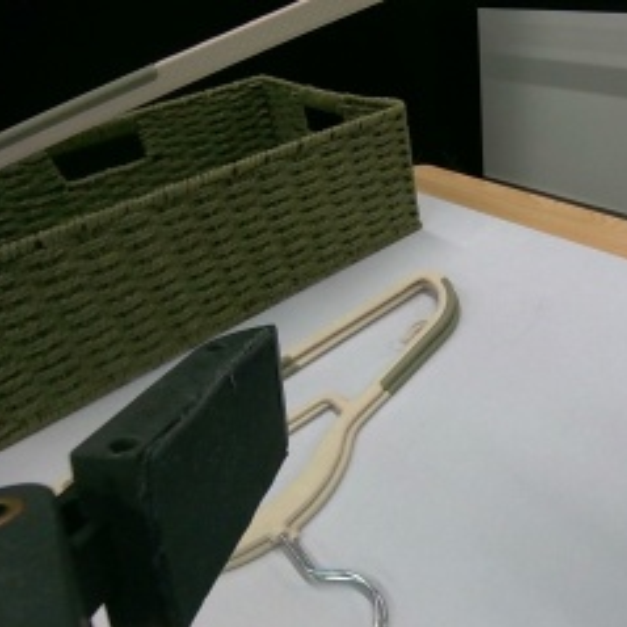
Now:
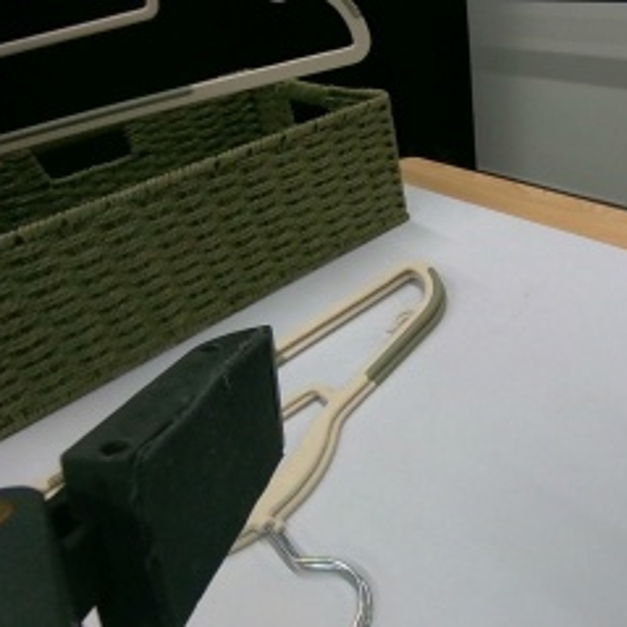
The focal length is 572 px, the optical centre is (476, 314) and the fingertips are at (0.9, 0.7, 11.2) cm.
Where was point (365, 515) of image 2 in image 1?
[380, 527]
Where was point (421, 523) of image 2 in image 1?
[435, 536]
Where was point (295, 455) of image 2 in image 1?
[309, 464]
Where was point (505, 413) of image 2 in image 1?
[518, 426]
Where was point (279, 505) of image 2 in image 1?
[294, 515]
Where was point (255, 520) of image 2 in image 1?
[269, 529]
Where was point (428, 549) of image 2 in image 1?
[443, 563]
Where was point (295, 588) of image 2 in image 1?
[310, 600]
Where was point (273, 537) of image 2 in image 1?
[288, 547]
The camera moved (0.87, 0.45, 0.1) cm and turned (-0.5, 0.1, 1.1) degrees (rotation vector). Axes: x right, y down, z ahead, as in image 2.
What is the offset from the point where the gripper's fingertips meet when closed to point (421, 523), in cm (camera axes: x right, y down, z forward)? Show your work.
Same point in image 1: (435, 536)
Lens distortion: small
Corrected for the turn = (435, 536) rotated by (0.5, -0.1, -1.1) degrees = (438, 531)
Disparity in x = 438 - 421 = 17 px
Pixels from centre = 438 - 476 = -38 px
Depth = (focal length * move right - pixels from centre * move ahead) / disparity = (572 * 0.87 - (-38) * 0.1) / 17 = (497.64 - (-3.8)) / 17 = 501.44 / 17 = 29.5 cm
Right of the camera = (x - centre x) * depth / focal length = (421 - 476) * 29.5 / 572 = -2.8 cm
Down from the camera = (y - centre y) * depth / focal length = (523 - 314) * 29.5 / 572 = 10.8 cm
From the fingertips = (right, down, depth) - fingertips = (-2.8, 10.8, 29.5) - (0.9, 0.7, 11.2) = (-3.7, 10.1, 18.3) cm
Between the fingers? no
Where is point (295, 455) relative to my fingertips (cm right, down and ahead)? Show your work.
Same point in image 1: (309, 464)
Lens distortion: small
Corrected for the turn = (309, 464) rotated by (0.5, -0.1, -1.1) degrees = (311, 462)
Disparity in x = 311 - 295 = 16 px
Pixels from centre = 311 - 476 = -165 px
Depth = (focal length * move right - pixels from centre * move ahead) / disparity = (572 * 0.87 - (-165) * 0.1) / 16 = (497.64 - (-16.5)) / 16 = 514.14 / 16 = 32.1 cm
Right of the camera = (x - centre x) * depth / focal length = (295 - 476) * 32.1 / 572 = -10.2 cm
Down from the camera = (y - centre y) * depth / focal length = (455 - 314) * 32.1 / 572 = 7.9 cm
From the fingertips = (right, down, depth) - fingertips = (-10.2, 7.9, 32.1) - (0.9, 0.7, 11.2) = (-11.1, 7.2, 20.9) cm
Between the fingers? no
